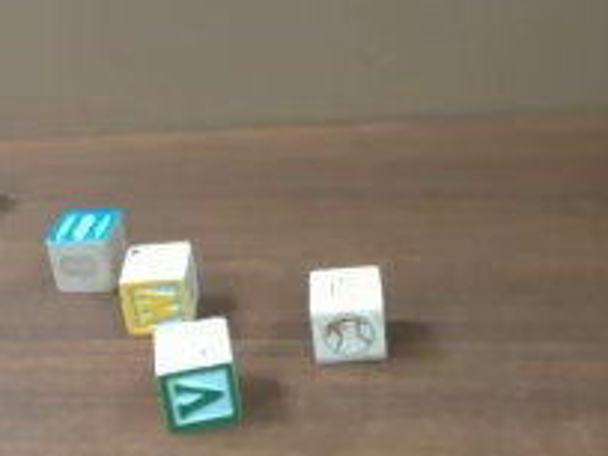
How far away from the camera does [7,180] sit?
1.963ft

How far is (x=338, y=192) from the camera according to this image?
0.544 metres

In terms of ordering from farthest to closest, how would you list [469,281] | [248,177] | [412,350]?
[248,177]
[469,281]
[412,350]

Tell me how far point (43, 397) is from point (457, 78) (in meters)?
0.328

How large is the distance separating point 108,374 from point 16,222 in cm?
16.5

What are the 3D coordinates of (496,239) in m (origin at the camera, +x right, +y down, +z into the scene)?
(0.096, 0.005, 0.483)

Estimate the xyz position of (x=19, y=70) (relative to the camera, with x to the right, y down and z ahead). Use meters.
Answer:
(-0.188, -0.105, 0.635)

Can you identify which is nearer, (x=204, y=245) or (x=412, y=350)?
(x=412, y=350)

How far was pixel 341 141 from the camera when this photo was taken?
59.8cm

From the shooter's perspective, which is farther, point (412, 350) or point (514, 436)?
point (412, 350)

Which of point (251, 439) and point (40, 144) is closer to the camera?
point (251, 439)

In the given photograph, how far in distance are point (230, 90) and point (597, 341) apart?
0.310 metres

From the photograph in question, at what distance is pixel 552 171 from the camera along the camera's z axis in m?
0.539

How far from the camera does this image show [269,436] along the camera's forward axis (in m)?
0.377

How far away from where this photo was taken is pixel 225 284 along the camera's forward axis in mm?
473

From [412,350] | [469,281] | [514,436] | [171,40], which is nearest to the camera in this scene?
[514,436]

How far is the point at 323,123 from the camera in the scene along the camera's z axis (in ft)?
2.060

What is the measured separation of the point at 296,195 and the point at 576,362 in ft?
0.661

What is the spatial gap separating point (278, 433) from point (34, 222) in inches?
9.30

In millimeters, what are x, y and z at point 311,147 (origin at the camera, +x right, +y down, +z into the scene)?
(5, -50, 598)

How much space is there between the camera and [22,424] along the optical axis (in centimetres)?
39.7

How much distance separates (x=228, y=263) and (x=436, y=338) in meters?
0.121

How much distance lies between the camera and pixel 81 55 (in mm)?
625
